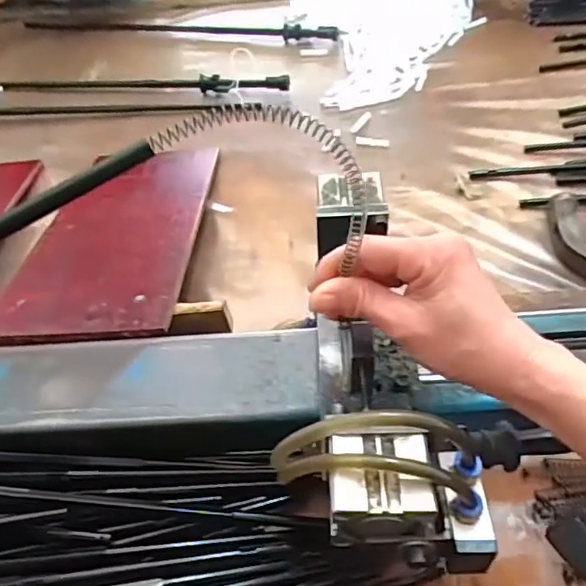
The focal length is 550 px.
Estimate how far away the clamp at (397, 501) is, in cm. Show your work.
Edges: (270, 464), (481, 464)
True size ≈ 11.6 cm
Size in pixels = 481 - 270 = 211 px
Depth = focal length × true size / size in pixels = 550 × 11.6 / 211 = 30.2 cm
